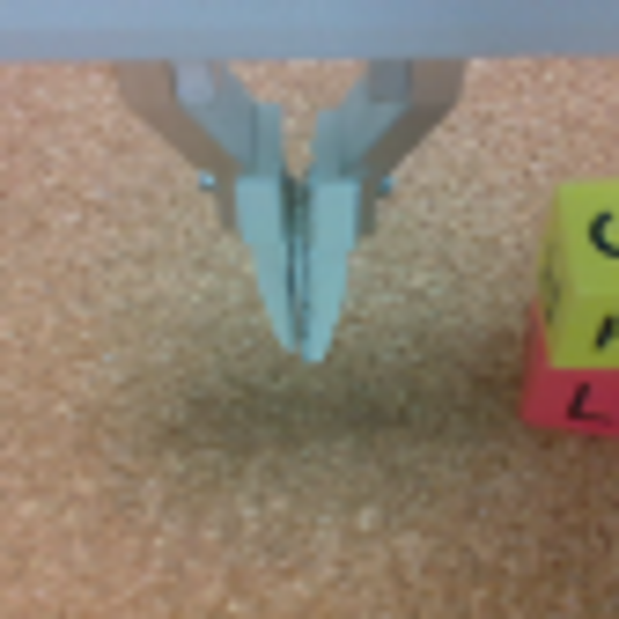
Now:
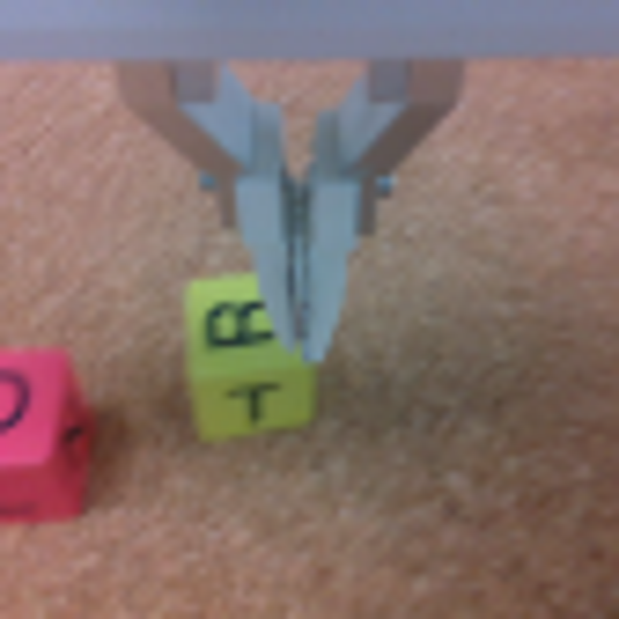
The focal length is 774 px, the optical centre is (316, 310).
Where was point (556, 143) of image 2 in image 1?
out of view
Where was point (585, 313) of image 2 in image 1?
out of view
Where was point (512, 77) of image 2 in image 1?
out of view
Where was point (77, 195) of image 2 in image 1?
[592, 117]
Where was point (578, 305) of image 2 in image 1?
out of view
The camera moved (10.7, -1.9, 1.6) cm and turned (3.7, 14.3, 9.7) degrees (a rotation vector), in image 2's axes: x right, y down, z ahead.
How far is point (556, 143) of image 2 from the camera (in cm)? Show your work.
In image 1: out of view, so can't triangulate
Depth ≈ 31.5 cm
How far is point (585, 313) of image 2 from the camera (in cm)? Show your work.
In image 1: out of view, so can't triangulate
Depth ≈ 26.6 cm
